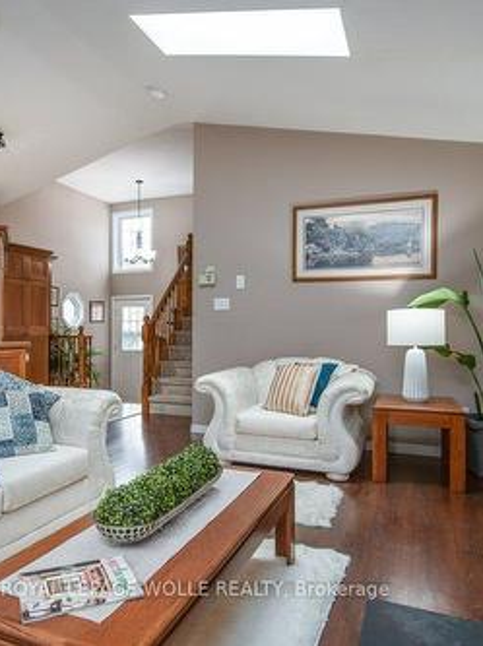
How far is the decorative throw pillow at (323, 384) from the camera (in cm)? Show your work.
Edge pixels: (335, 361), (311, 408)
Real size ≈ 41.3 cm
Apparent size = √((335 − 311)² + (408 − 361)²) = 53 px
Focal length ≈ 500 px
Depth = focal length × real size ÷ apparent size = 500 × 41.3 ÷ 53 = 389.6 cm
